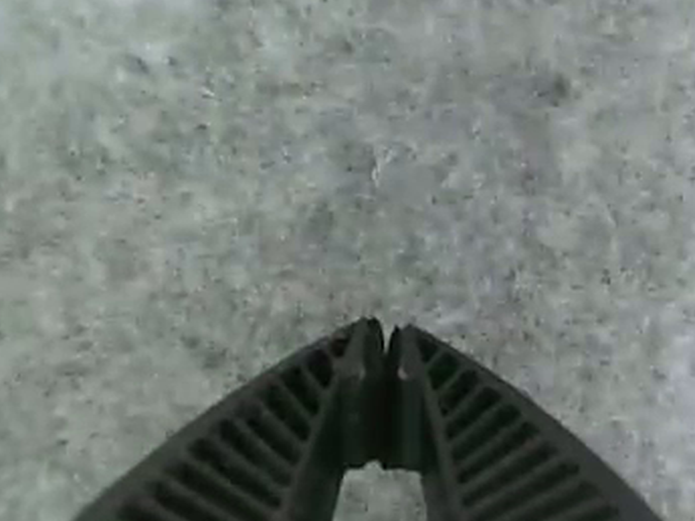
The distance between the lens and the spot at pixel (491, 475) is 99 mm.
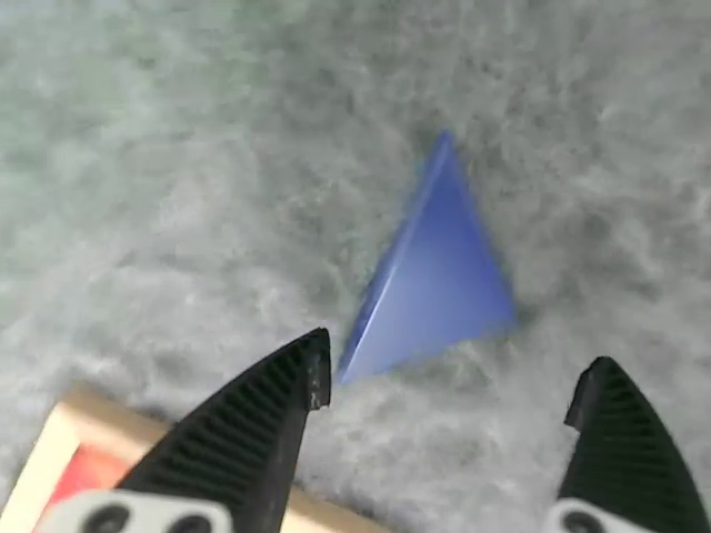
The distance between the lens and the spot at pixel (168, 321) is 134 mm.
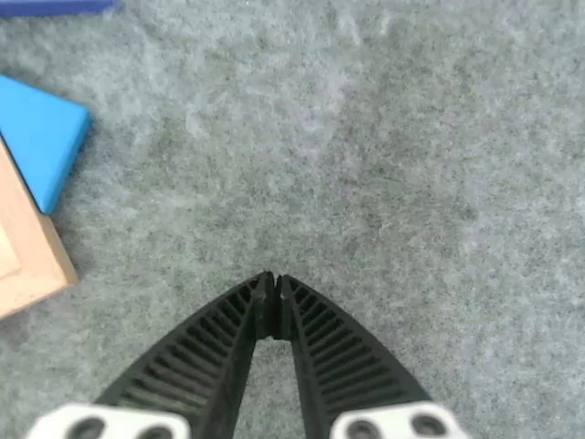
The distance between the lens and the spot at pixel (75, 217) is 133 mm.
